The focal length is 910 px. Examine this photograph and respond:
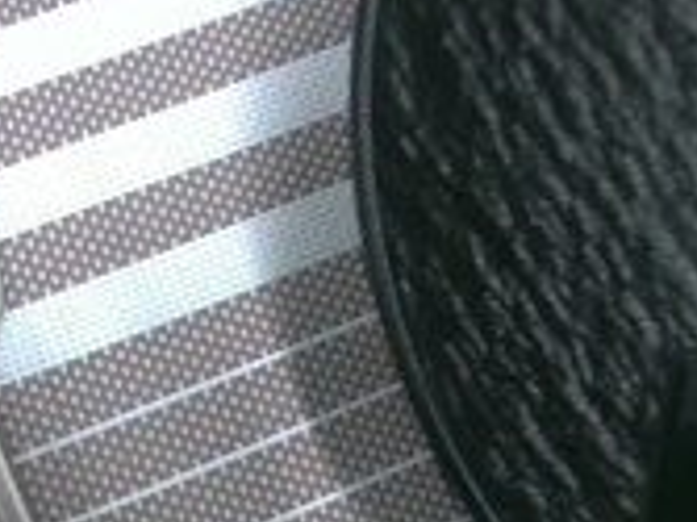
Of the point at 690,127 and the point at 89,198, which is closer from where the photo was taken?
the point at 89,198

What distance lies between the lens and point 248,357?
0.153 meters

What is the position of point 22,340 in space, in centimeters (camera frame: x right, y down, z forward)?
(-5.3, 1.3, 14.2)

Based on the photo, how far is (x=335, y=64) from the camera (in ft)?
0.541

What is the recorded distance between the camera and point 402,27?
14.4 centimetres

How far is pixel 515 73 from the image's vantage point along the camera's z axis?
158 mm

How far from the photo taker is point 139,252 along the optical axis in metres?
0.150

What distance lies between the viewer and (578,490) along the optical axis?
0.149 m

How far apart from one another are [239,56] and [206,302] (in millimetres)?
43

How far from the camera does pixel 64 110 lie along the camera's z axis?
0.149 metres

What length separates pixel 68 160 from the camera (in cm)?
14.8

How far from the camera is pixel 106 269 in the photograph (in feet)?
0.484

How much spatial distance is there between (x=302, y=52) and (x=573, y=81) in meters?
0.045

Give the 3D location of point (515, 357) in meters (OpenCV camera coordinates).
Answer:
(0.025, 0.015, 0.149)

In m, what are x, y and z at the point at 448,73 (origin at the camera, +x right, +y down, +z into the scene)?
(0.015, -0.029, 0.150)

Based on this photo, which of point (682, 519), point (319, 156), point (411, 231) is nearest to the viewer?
point (682, 519)

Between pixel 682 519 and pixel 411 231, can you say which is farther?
pixel 411 231

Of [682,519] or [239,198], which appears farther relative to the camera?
[239,198]

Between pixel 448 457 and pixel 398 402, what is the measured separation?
2.4 cm

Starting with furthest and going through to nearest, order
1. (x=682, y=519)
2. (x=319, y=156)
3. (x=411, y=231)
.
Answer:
(x=319, y=156) → (x=411, y=231) → (x=682, y=519)

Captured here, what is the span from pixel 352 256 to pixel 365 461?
0.035 m

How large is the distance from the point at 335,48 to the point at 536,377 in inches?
2.59

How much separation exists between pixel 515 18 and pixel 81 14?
0.071 metres
